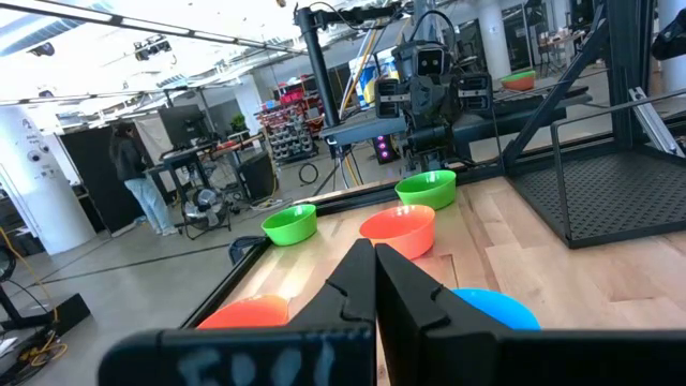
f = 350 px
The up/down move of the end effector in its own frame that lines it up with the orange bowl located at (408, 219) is 130 millimeters down.
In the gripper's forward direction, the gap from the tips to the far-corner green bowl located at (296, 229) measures 369 millimeters.
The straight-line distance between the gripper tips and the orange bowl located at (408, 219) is 357 millimeters.
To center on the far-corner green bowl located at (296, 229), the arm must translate left.
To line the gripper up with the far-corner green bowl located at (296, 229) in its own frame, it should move 85 millimeters to the left and 166 millimeters down.
